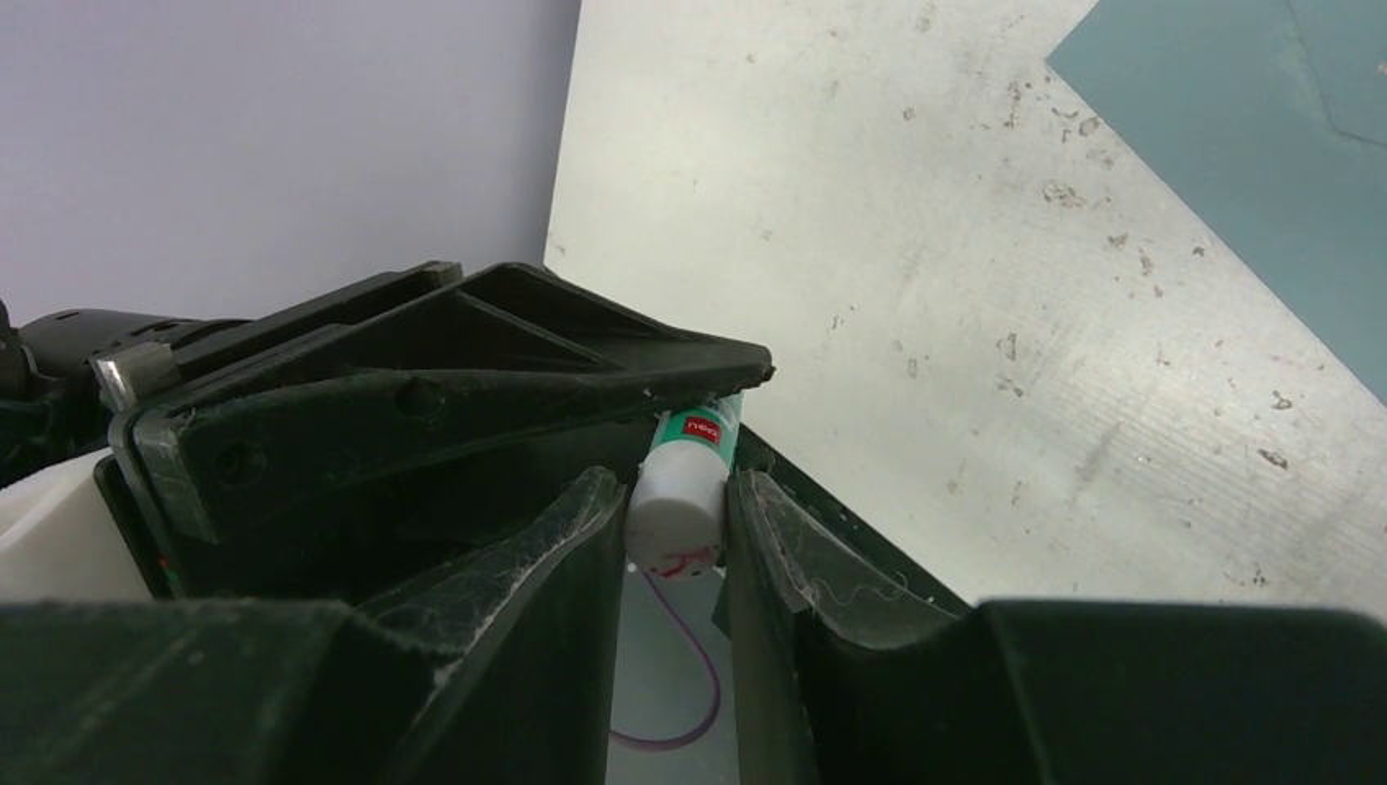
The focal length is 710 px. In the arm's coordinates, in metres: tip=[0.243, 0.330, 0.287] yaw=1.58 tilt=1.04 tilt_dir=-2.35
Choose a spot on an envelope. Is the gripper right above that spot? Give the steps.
Envelope: pixel (1235, 85)
Where the gripper would land: (1148, 349)
Gap right in the image ~ 0.019 m
Gap up in the image ~ 0.111 m
Image right, in the arm's axes = (cos(yaw), sin(yaw)) = (cos(1.58), sin(1.58)) = (-0.009, 1.000)
Image up, in the arm's axes = (-sin(yaw), cos(yaw)) = (-1.000, -0.009)
Move = gap right * image right + gap up * image up = 0.019 * (-0.009, 1.000) + 0.111 * (-1.000, -0.009) = (-0.111, 0.018) m
Goal = tip + move = (0.243, 0.330) + (-0.111, 0.018) = (0.132, 0.348) m
Length of the move = sqrt((-0.111)**2 + 0.018**2) = 0.112 m
Lined up (within 0.02 m)? 0.112 >= 0.02, so no
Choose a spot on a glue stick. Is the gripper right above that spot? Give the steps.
Glue stick: pixel (676, 511)
Where the gripper would land: (1148, 349)
Gap right in the image ~ 0.014 m (measured in the arm's xy plane; from this camera angle, the point appears left of the landing spot)
Gap up in the image ~ 0.000 m
Image right, in the arm's axes = (cos(yaw), sin(yaw)) = (cos(1.58), sin(1.58)) = (-0.009, 1.000)
Image up, in the arm's axes = (-sin(yaw), cos(yaw)) = (-1.000, -0.009)
Move = gap right * image right + gap up * image up = 0.014 * (-0.009, 1.000) + 0.000 * (-1.000, -0.009) = (0.000, 0.014) m
Goal = tip + move = (0.243, 0.330) + (0.000, 0.014) = (0.243, 0.344) m
Length of the move = sqrt(0.000**2 + 0.014**2) = 0.014 m
Lined up (within 0.02 m)? 0.014 < 0.02, so yes
